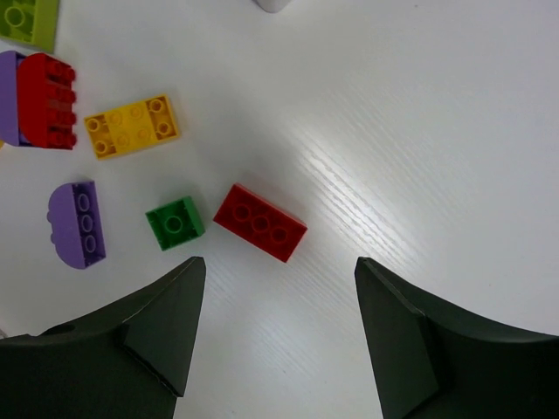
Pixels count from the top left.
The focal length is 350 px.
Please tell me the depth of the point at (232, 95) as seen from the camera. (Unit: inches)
10.3 inches
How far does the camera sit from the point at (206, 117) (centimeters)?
26.3 centimeters
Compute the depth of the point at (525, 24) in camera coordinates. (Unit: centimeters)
25.4 centimeters
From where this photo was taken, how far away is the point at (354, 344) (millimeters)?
291 millimeters
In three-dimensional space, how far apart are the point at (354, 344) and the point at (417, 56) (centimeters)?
23.6 centimeters
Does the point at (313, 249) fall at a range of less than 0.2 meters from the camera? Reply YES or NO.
NO
